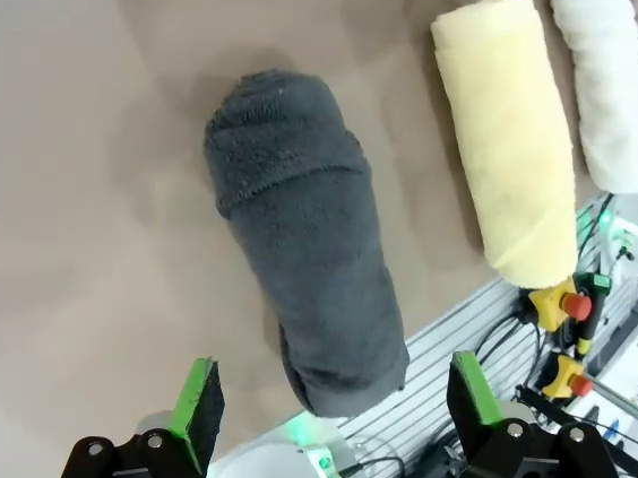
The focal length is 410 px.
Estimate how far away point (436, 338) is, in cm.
54.7
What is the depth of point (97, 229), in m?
0.212
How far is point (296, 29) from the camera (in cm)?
22.5
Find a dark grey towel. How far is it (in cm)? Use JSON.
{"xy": [302, 234], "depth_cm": 19.0}
